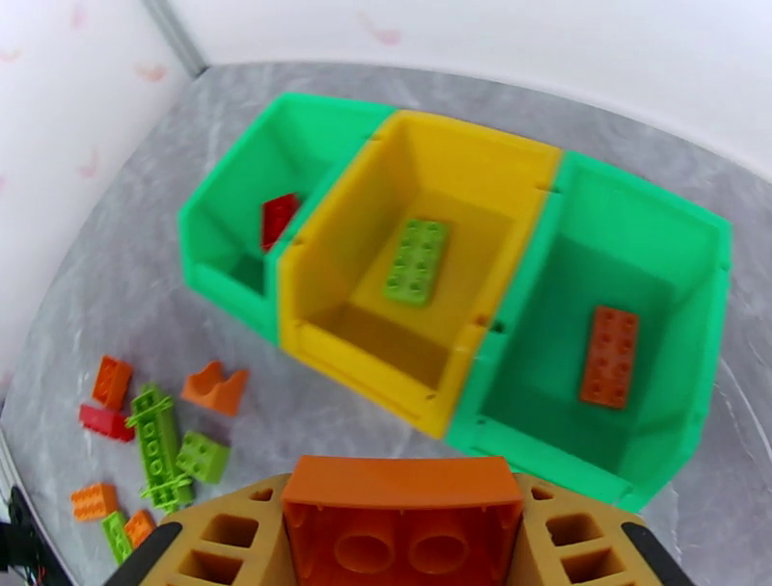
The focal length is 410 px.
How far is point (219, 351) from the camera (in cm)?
30.9
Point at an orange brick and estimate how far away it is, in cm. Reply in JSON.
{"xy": [95, 501], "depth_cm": 25.1}
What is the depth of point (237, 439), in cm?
27.2
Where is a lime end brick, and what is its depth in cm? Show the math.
Position in the image: (411, 279)
Endpoints: (394, 254), (439, 267)
Apparent size = √((439 − 394)² + (267 − 254)²) = 47 px
Actual size ≈ 3.2 cm
Depth = focal length × actual size ÷ apparent size = 410 × 3.2 ÷ 47 = 27.9 cm
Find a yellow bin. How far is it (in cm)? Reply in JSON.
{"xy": [473, 177], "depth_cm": 28.1}
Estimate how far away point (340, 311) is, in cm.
28.8
